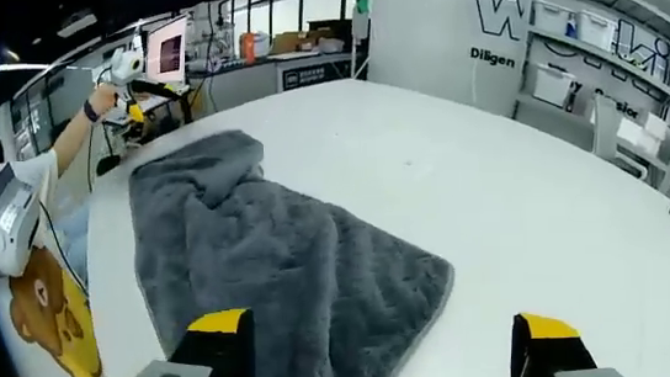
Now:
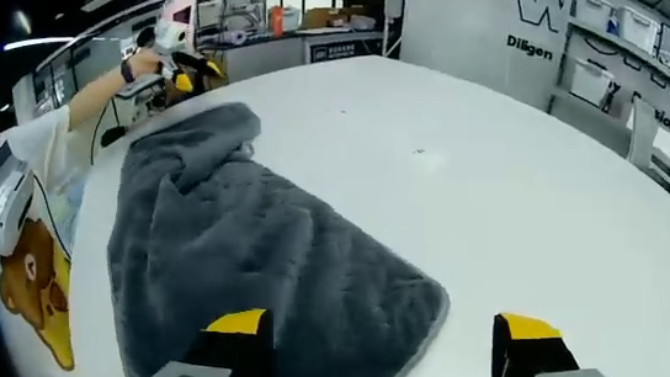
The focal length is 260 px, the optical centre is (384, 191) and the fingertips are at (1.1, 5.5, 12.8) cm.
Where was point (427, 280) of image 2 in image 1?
[435, 257]
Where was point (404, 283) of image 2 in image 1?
[418, 261]
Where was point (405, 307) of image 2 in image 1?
[423, 278]
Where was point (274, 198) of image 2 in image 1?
[298, 209]
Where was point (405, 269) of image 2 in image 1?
[416, 251]
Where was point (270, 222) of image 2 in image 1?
[300, 227]
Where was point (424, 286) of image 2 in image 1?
[433, 261]
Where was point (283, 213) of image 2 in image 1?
[311, 219]
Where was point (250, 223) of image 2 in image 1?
[282, 230]
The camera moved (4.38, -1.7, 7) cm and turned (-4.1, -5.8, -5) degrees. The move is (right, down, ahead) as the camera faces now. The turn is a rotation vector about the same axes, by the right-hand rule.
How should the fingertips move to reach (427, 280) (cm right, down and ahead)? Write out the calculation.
Match in image 1: (435, 257)
Lens distortion: small
Without the rotation = (435, 257) rotated by (4.1, 5.8, 5) degrees = (457, 244)
Disparity in y = 244 - 280 = -36 px
Pixels from centre = 244 - 191 = 53 px
Depth = (focal length * move down - pixels from centre * move ahead) / disparity = (260 * (-1.7) - 53 * 7) / (-36) = (-442 - 371) / (-36) = -813 / (-36) = 22.6 cm
Right of the camera ~ 4.0 cm
Down from the camera ~ 8.2 cm
From the fingertips = (right, down, depth) - fingertips = (4.0, 8.2, 22.6) - (1.1, 5.5, 12.8) = (2.9, 2.7, 9.8) cm
Would closing now pinch that exact spot? no
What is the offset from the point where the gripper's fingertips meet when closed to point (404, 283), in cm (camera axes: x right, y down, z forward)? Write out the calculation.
Match in image 1: (418, 261)
Lens distortion: small
Without the rotation = (418, 261) rotated by (4.1, 5.8, 5) degrees = (439, 246)
Disparity in y = 246 - 283 = -37 px
Pixels from centre = 246 - 191 = 55 px
Depth = (focal length * move down - pixels from centre * move ahead) / disparity = (260 * (-1.7) - 55 * 7) / (-37) = (-442 - 385) / (-37) = -827 / (-37) = 22.4 cm
Right of the camera ~ 1.8 cm
Down from the camera ~ 8.4 cm
From the fingertips = (right, down, depth) - fingertips = (1.8, 8.4, 22.4) - (1.1, 5.5, 12.8) = (0.7, 2.9, 9.6) cm
Would closing now pinch that exact spot? no
